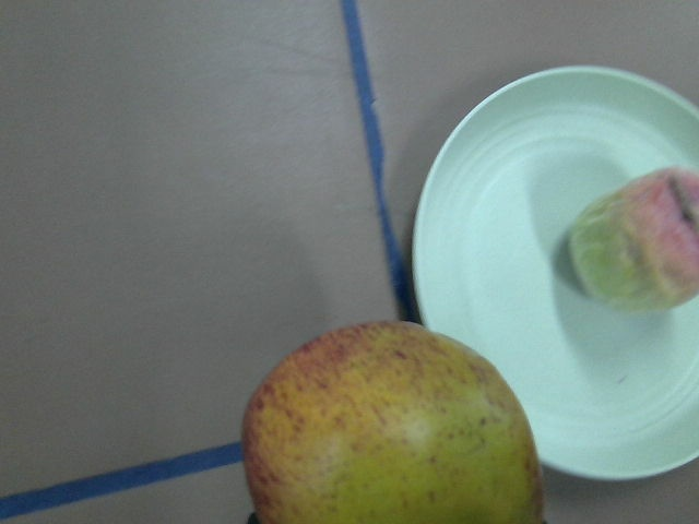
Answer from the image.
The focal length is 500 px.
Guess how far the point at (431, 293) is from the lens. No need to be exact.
26 centimeters
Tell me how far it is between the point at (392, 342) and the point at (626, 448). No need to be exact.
20 centimeters
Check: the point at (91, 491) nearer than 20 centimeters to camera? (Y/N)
N
